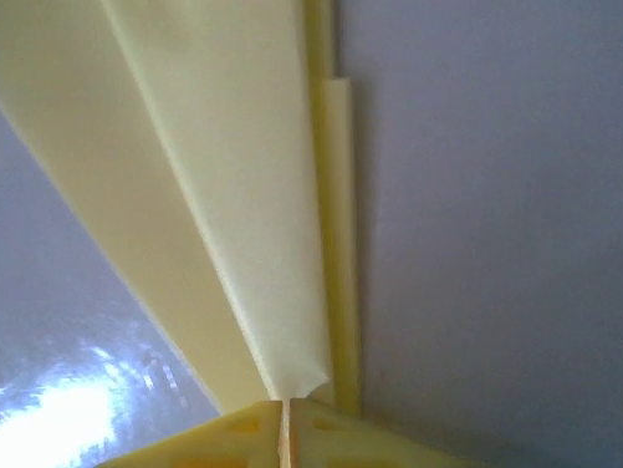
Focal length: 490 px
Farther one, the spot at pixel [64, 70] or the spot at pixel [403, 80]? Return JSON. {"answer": "spot at pixel [64, 70]"}
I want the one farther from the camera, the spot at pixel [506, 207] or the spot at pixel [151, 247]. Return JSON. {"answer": "spot at pixel [151, 247]"}
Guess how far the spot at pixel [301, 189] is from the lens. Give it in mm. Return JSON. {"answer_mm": 75}
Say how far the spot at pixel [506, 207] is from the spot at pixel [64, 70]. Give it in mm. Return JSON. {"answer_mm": 92}
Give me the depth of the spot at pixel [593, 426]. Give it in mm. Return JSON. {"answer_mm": 67}
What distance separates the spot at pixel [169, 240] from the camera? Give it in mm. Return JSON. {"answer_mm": 101}
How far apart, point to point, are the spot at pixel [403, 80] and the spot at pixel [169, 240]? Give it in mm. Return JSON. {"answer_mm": 59}
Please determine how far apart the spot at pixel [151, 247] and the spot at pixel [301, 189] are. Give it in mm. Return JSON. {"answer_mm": 47}
